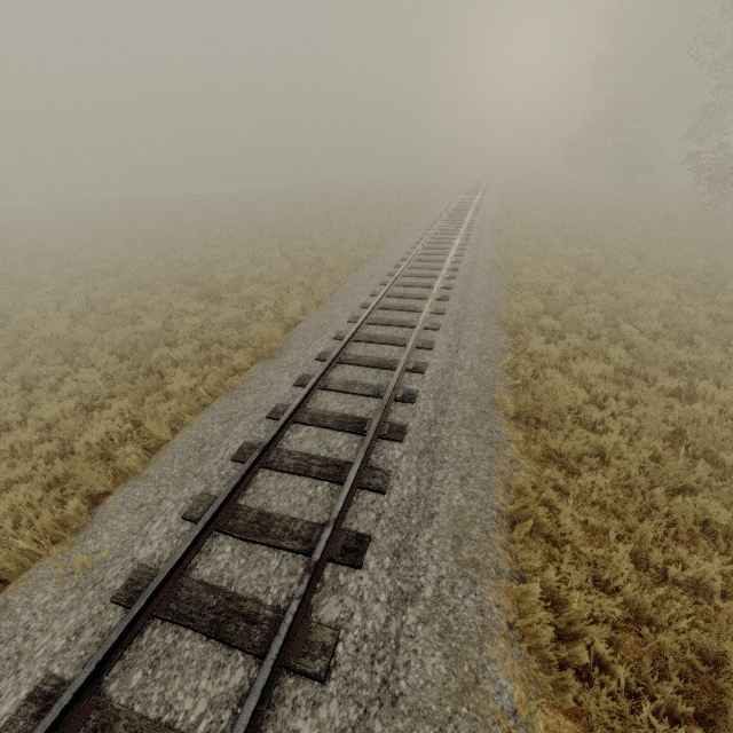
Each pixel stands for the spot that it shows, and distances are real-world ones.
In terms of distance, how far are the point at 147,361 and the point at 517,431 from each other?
8870 mm

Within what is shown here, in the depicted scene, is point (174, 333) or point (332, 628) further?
point (174, 333)

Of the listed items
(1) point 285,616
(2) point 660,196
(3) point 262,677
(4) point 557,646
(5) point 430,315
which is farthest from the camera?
(2) point 660,196

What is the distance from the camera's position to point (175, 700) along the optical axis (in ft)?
10.6

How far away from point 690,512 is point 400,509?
3.98 m

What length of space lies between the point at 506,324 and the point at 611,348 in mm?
2592

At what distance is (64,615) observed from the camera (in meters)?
3.97

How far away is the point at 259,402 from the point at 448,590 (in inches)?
186

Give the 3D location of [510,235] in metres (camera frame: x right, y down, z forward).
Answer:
(7.46, -6.81, 19.03)

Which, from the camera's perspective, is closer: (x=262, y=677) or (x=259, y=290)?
(x=262, y=677)

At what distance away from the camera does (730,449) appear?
5.89 meters

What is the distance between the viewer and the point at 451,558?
14.5ft

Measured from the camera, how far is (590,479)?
216 inches

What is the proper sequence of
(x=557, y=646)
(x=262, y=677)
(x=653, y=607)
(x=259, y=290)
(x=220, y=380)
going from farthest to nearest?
1. (x=259, y=290)
2. (x=220, y=380)
3. (x=653, y=607)
4. (x=557, y=646)
5. (x=262, y=677)

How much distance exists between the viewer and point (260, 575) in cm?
416

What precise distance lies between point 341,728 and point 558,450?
485cm

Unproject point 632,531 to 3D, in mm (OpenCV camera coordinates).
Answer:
(3704, 2302, 5098)

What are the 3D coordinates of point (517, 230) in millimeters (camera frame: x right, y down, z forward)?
(8617, -7765, 20969)

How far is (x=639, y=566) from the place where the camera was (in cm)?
468

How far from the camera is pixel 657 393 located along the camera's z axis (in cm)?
748

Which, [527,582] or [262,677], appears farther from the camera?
[527,582]

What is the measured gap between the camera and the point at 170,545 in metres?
4.54
